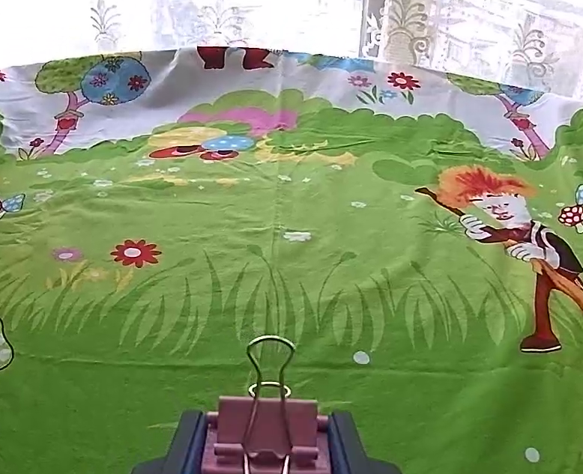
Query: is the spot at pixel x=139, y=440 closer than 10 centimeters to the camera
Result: No
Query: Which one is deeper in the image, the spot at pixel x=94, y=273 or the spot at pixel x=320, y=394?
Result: The spot at pixel x=94, y=273
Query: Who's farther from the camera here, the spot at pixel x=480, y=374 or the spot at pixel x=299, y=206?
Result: The spot at pixel x=299, y=206
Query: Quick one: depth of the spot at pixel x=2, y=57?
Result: About 58.7 centimeters
